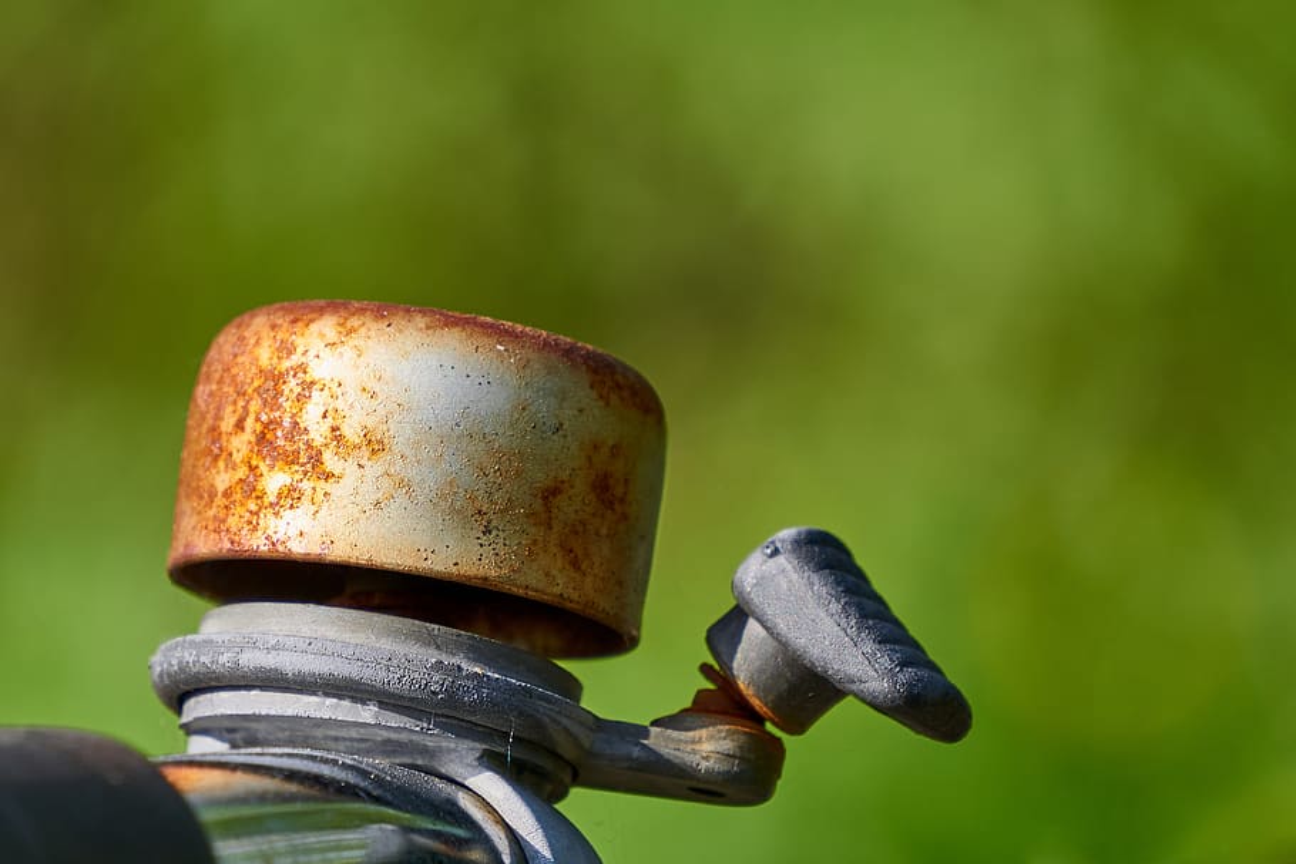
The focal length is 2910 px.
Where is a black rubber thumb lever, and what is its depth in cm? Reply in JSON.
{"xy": [826, 642], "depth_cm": 20.9}
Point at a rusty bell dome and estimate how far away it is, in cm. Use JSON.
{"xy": [425, 473], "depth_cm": 20.7}
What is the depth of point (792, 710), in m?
0.22
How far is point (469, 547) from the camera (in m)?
0.21
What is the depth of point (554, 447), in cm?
21.1
